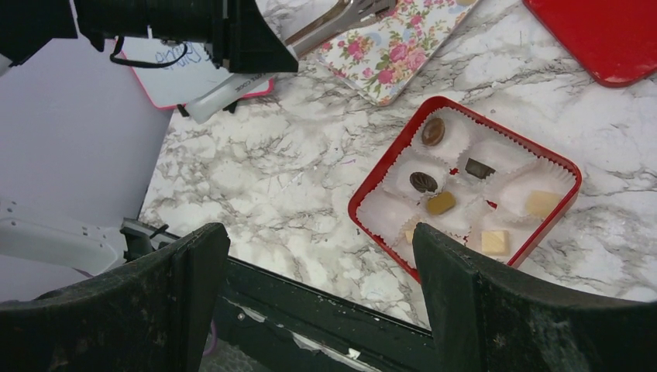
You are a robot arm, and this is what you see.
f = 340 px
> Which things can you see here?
I can see a red box with sweets in it, a floral-patterned item, a flat red object, a marble-patterned surface, black gripper fingers and parts of robotic equipment.
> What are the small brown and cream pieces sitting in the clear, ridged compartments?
They look like chocolates or similar sweets.
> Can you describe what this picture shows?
A robot's view looks down on a marble-patterned surface holding a red box of assorted sweets, with a floral item, a red object and some equipment around it.
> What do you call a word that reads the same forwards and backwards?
It is called a palindrome.
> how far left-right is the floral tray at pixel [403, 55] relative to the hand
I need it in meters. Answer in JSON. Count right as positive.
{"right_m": 0.114}
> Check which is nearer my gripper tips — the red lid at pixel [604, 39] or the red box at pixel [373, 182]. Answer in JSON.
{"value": "red box"}
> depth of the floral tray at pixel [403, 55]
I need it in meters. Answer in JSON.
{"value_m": 0.498}
